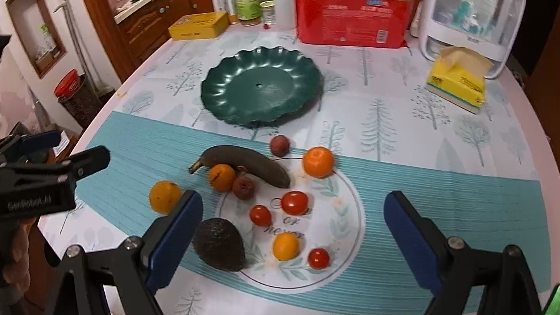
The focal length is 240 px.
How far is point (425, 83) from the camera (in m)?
0.464
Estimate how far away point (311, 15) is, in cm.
50.6
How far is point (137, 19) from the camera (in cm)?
116.8
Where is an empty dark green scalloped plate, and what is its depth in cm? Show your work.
Pixel: (261, 90)
Edge pixels: (200, 91), (322, 81)
Apparent size = sqrt((322 - 200)^2 + (91 - 81)^2) = 122 px
True size: about 24.1 cm
Distance from the camera = focal length * true size / apparent size = 240 * 24.1 / 122 = 47.4 cm
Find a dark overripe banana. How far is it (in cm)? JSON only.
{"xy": [242, 161], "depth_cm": 32.8}
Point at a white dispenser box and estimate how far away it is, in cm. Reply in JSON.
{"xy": [473, 14], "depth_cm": 42.2}
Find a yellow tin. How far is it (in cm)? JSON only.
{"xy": [198, 26], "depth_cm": 62.6}
